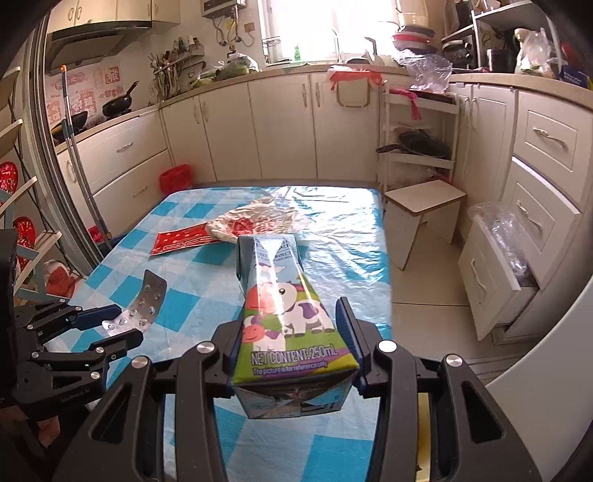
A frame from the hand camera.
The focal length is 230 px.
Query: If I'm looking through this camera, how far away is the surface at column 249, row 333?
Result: 7.9 centimeters.
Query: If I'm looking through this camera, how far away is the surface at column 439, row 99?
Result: 68.0 centimeters.
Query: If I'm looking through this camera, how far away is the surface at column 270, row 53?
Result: 133.6 centimeters.
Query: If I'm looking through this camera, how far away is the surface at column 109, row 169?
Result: 96.9 centimeters.
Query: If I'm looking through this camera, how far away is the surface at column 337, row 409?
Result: 8.6 centimeters.
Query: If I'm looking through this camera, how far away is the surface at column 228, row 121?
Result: 123.0 centimeters.
